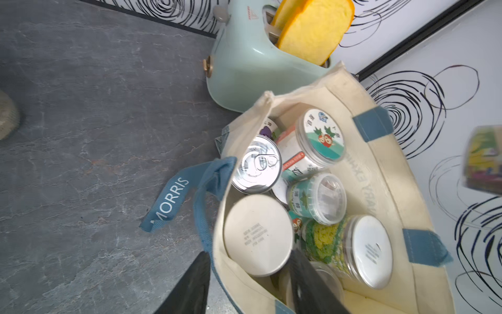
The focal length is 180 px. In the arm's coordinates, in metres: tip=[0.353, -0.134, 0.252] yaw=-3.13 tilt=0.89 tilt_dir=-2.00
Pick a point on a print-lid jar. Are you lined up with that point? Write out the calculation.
Print-lid jar: pixel (311, 144)
Going straight down, the gripper lands at: (183, 231)
Error right in the image ≈ 0.120 m
Error up in the image ≈ 0.104 m
Image right, in the arm's axes = (cos(yaw), sin(yaw)) = (cos(-3.13), sin(-3.13)) = (-1.000, -0.012)
Image up, in the arm's axes = (-sin(yaw), cos(yaw)) = (0.012, -1.000)
Move = error right * image right + error up * image up = 0.120 * (-1.000, -0.012) + 0.104 * (0.012, -1.000) = (-0.119, -0.105) m
Target = tip + move = (0.353, -0.134) + (-0.119, -0.105) = (0.234, -0.239) m
Length of the move = sqrt((-0.119)^2 + (-0.105)^2) = 0.159 m
Lined up (within 0.02 m)? 0.159 >= 0.02, so no
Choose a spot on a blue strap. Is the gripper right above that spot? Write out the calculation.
Blue strap: pixel (426, 249)
Going straight down, the gripper lands at: (183, 231)
Error right in the image ≈ 0.255 m
Error up in the image ≈ -0.016 m
Image right, in the arm's axes = (cos(yaw), sin(yaw)) = (cos(-3.13), sin(-3.13)) = (-1.000, -0.012)
Image up, in the arm's axes = (-sin(yaw), cos(yaw)) = (0.012, -1.000)
Move = error right * image right + error up * image up = 0.255 * (-1.000, -0.012) + (-0.016) * (0.012, -1.000) = (-0.255, 0.013) m
Target = tip + move = (0.353, -0.134) + (-0.255, 0.013) = (0.098, -0.121) m
Length of the move = sqrt((-0.255)^2 + 0.013^2) = 0.255 m
Lined up (within 0.02 m)? 0.255 >= 0.02, so no
